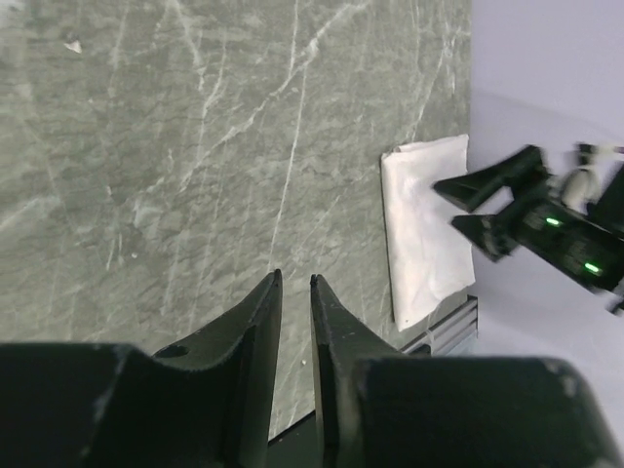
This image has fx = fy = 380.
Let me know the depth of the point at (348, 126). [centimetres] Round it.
46 centimetres
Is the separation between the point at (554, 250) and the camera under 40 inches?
yes
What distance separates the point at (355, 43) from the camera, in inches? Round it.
18 inches
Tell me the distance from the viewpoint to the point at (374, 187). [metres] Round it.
0.51 metres
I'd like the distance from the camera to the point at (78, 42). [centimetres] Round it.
27 centimetres
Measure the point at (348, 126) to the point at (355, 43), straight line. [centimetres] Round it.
10 centimetres
